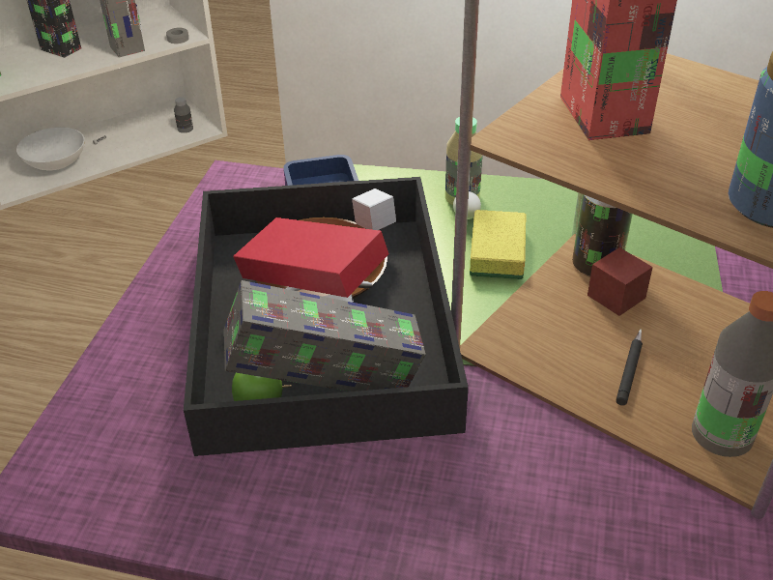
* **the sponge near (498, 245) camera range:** 1.23 m
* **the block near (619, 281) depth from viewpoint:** 1.13 m
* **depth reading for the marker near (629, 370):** 1.07 m
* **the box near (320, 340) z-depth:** 0.96 m
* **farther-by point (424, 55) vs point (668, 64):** 0.58 m
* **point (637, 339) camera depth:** 1.11 m
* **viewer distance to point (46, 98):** 2.63 m
